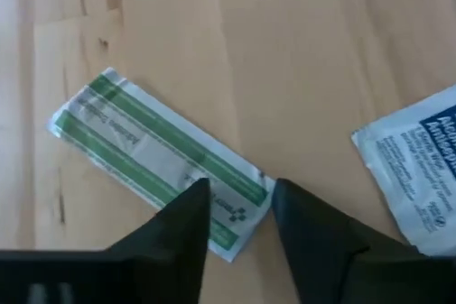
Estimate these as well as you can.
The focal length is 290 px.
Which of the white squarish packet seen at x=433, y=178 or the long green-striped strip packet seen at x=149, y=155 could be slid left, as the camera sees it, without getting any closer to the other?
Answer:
the long green-striped strip packet
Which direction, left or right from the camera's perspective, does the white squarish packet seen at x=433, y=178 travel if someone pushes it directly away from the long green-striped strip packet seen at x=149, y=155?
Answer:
right
